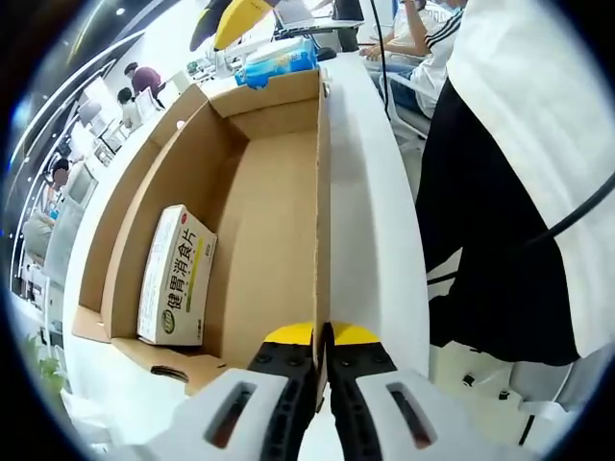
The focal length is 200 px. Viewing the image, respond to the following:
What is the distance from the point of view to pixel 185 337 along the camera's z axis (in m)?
0.136

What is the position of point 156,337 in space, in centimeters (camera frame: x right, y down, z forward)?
(-12.1, 7.7, 10.2)

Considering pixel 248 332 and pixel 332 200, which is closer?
pixel 248 332

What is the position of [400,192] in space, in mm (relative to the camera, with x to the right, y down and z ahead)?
(85, -44, 196)

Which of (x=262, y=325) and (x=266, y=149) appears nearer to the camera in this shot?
(x=262, y=325)

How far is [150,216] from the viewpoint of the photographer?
13.7 centimetres

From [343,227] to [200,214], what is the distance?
0.164m

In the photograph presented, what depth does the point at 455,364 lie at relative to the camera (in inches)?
26.45

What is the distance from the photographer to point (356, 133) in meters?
0.246

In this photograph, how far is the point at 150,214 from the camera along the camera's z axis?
137mm

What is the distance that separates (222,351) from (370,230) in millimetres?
180

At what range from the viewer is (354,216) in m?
0.193

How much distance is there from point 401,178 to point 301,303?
163 mm

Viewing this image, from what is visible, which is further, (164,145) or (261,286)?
(164,145)

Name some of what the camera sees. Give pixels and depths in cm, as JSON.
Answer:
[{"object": "blue soft pack", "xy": [279, 60], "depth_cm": 18.0}, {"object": "white-and-green carton", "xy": [177, 275], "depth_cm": 13.8}, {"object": "brown cardboard shoe box", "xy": [274, 193], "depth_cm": 21.4}]

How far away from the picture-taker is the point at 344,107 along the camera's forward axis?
11.07 inches

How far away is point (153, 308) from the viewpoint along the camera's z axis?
0.110 metres

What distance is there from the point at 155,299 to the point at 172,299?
0.017 meters
